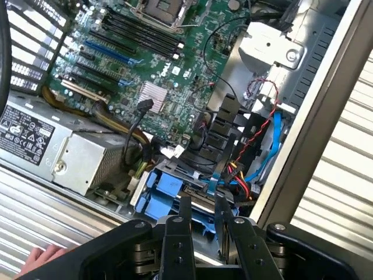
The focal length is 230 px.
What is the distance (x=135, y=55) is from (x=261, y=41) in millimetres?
217

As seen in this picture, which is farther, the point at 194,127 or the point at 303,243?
the point at 194,127

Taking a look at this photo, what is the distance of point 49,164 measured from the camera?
0.879ft

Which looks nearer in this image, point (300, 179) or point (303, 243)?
point (303, 243)

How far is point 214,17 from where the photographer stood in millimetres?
406

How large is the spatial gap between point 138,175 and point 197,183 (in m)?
0.098

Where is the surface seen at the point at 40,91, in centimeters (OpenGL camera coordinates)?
(-26.7, 9.4, -41.5)

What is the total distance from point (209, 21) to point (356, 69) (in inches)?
9.95

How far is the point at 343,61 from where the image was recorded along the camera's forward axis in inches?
9.90

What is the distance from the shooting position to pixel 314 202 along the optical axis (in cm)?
43.2

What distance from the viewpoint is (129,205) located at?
0.308 m

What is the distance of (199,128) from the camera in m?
0.407

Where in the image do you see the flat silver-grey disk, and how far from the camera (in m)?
(199,198), 0.278 m

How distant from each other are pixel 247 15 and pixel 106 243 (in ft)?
1.423

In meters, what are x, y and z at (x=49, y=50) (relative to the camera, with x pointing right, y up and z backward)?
(-0.240, 0.161, -0.400)

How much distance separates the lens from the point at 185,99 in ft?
1.349

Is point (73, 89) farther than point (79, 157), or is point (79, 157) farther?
point (73, 89)

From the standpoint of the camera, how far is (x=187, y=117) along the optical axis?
1.350ft
